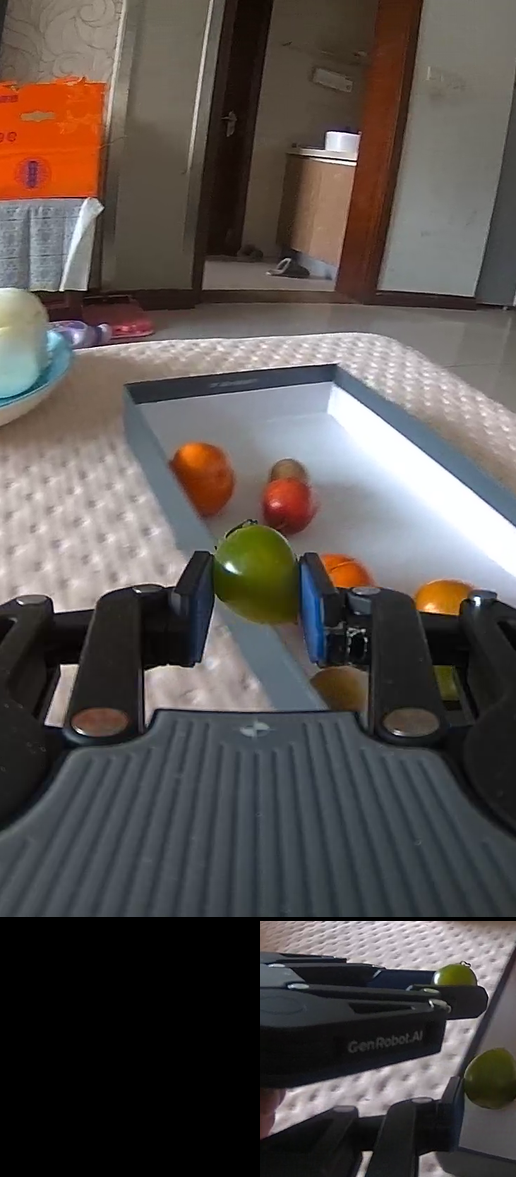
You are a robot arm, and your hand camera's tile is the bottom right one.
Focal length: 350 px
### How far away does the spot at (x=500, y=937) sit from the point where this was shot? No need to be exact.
381 millimetres

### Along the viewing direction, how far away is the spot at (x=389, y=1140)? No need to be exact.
80 millimetres

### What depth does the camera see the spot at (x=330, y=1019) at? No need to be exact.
112 millimetres

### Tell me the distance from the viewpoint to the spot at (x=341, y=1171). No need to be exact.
79 millimetres

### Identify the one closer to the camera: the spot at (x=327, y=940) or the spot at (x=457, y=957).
the spot at (x=457, y=957)

